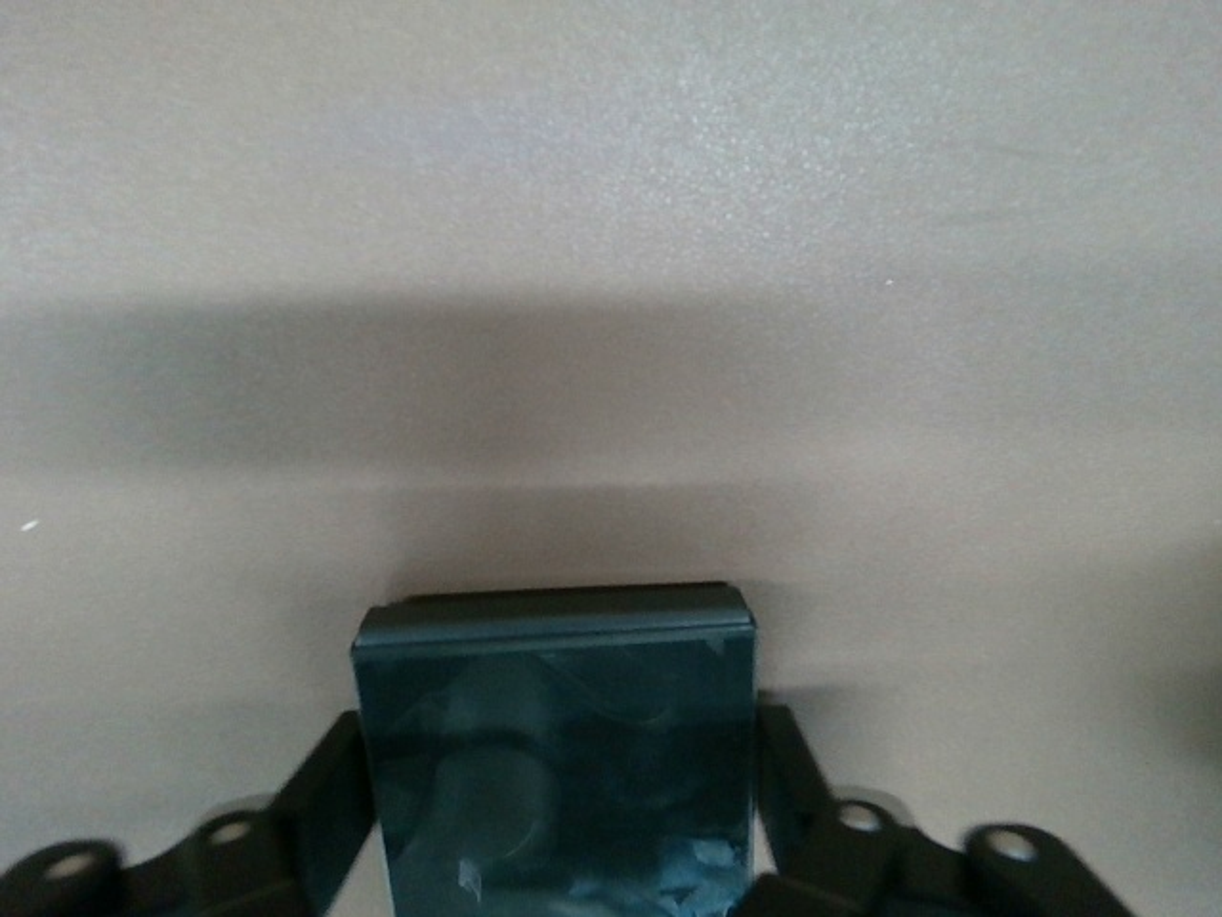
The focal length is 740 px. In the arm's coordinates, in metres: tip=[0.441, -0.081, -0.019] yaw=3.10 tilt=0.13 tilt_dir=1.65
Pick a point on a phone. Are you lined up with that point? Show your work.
Phone: at (554, 738)
Going straight down, the gripper lands at: (566, 730)
Offset right in the picture ≈ 0.000 m
Offset up in the picture ≈ 0.021 m
Picture right, in the arm's axes = (cos(yaw), sin(yaw)) = (cos(3.10), sin(3.10)) = (-0.999, 0.042)
Picture up, in the arm's axes = (-sin(yaw), cos(yaw)) = (-0.042, -0.999)
Move = offset right × picture right + offset up × picture up = 0.000 × (-0.999, 0.042) + 0.021 × (-0.042, -0.999) = (-0.001, -0.021) m
Target = tip + move = (0.441, -0.081) + (-0.001, -0.021) = (0.440, -0.102) m
Distance to move = √((-0.001)² + (-0.021)²) = 0.021 m
Lined up (within 0.02 m)? 0.021 ≥ 0.02, so no
